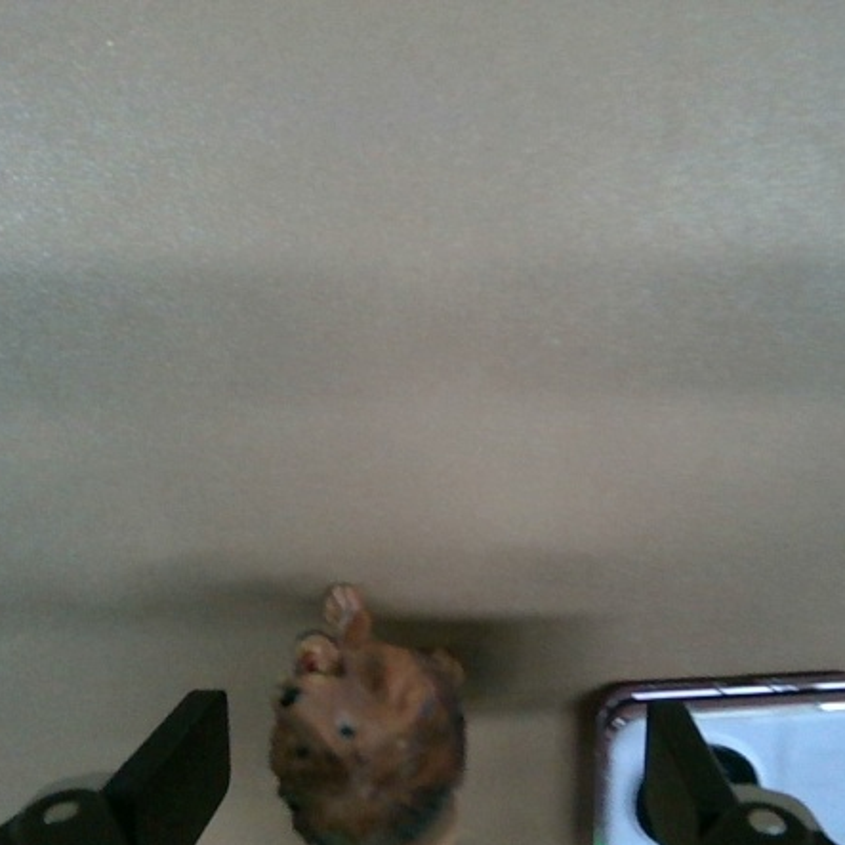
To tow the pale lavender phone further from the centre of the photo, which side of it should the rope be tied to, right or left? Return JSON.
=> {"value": "right"}
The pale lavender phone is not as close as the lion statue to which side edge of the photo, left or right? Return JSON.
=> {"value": "left"}
